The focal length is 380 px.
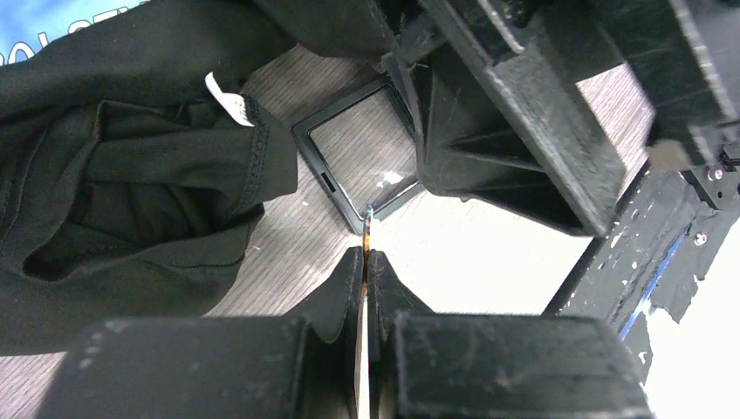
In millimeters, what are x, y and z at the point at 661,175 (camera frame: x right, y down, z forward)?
(238, -29, 305)

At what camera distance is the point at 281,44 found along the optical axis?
18.3 cm

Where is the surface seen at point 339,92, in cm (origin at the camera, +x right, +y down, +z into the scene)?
(-1.7, -6.7, 21.5)

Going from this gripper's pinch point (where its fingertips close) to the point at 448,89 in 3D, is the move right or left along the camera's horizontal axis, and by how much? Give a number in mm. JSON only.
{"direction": "right", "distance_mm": 25}

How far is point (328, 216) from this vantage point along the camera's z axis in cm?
21.2

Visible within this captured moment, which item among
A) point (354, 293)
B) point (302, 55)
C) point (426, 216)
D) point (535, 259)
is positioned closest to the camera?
point (354, 293)

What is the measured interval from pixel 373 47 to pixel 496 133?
0.325 ft

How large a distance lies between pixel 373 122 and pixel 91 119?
13.5cm

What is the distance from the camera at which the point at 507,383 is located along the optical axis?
0.031 metres

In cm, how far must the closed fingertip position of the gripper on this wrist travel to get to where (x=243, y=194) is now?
5.4

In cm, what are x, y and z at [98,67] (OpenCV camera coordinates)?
(-9.1, -4.8, 12.5)

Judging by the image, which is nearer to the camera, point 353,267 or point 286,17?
point 353,267

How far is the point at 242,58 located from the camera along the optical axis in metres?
0.166

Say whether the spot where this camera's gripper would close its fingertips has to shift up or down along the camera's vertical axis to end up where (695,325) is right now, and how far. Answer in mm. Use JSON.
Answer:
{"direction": "down", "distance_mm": 78}

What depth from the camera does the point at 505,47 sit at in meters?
0.069

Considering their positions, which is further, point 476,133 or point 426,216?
point 426,216

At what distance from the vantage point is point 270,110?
0.659 feet

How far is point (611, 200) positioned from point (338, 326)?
0.237 feet

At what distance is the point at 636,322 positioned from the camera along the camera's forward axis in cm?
29.2

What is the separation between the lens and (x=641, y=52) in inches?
2.61

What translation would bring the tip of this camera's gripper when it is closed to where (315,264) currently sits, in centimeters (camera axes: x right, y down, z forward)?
(-2.7, 1.2, 6.0)

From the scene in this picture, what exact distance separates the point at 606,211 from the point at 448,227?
14.9 cm

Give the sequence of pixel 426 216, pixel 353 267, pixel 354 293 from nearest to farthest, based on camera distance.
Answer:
pixel 354 293, pixel 353 267, pixel 426 216

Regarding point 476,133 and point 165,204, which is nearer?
point 476,133

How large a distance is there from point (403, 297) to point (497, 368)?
0.207 ft

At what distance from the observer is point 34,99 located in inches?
4.65

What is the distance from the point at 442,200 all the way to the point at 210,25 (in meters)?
0.156
